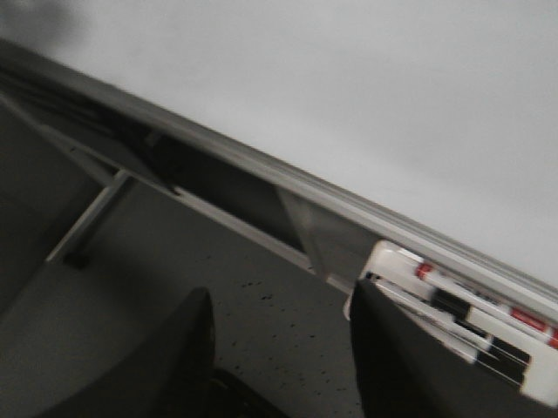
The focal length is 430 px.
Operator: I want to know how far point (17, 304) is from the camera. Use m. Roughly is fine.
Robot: 1.28 m
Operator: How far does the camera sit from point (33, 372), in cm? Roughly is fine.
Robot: 118 cm
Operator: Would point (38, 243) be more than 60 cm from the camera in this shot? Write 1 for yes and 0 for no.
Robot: 1
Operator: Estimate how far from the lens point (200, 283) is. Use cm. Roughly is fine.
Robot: 120 cm
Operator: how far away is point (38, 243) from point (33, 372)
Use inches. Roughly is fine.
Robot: 14 in
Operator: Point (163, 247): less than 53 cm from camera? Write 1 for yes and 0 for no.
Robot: 0
